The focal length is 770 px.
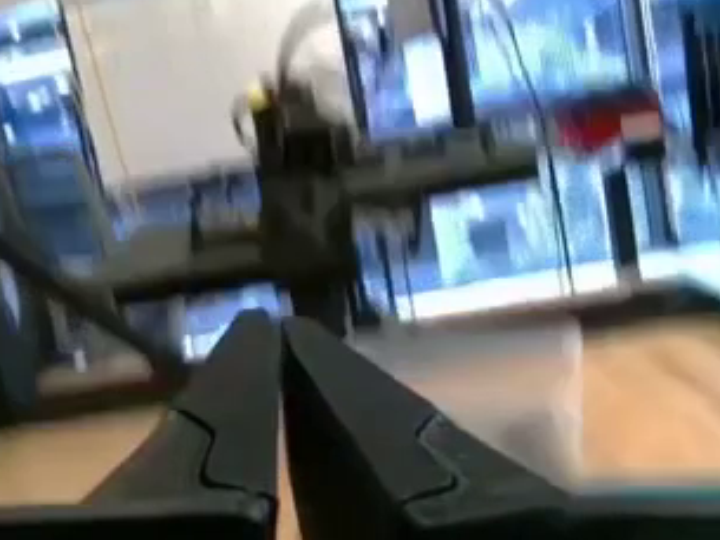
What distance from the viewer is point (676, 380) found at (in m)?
0.68

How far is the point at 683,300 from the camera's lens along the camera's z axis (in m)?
0.81

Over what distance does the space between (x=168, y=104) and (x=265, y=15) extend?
0.57 m

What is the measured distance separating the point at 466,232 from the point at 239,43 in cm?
125.7

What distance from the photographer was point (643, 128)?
8.034 feet

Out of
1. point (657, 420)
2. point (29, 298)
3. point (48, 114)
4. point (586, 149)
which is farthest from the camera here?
point (48, 114)

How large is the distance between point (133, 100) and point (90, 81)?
0.680 feet

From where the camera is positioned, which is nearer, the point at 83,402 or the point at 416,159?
the point at 83,402

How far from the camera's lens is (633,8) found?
11.481 feet

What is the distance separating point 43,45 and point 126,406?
298.6 centimetres

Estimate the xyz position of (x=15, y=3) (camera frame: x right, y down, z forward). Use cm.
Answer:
(-155.4, -120.9, 317.6)

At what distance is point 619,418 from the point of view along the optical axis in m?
0.62

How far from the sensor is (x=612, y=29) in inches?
139.24

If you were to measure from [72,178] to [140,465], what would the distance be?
89.15 inches

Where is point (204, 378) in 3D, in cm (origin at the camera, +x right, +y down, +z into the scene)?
(-1.7, 1.2, 8.1)

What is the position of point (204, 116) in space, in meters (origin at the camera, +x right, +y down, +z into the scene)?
(-0.686, -0.674, 3.267)

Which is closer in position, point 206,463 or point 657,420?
point 206,463

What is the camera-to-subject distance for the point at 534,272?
3421 mm

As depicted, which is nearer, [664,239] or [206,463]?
[206,463]

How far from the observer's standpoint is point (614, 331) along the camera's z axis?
80.2cm

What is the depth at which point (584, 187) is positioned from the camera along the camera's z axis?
2.96m

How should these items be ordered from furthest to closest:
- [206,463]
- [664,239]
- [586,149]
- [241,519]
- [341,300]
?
[664,239] → [586,149] → [341,300] → [206,463] → [241,519]

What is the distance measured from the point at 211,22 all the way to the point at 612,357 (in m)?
2.84
